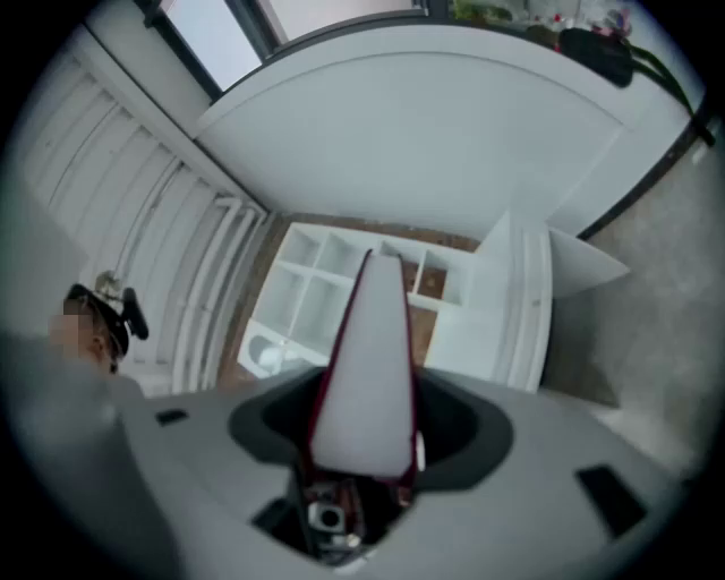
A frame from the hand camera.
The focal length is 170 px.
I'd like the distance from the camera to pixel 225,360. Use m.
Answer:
1.299m.
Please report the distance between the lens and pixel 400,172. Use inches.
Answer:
I'd estimate 31.7in.
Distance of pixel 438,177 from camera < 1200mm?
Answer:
Yes.
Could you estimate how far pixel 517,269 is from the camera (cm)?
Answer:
About 38.2cm from the camera.
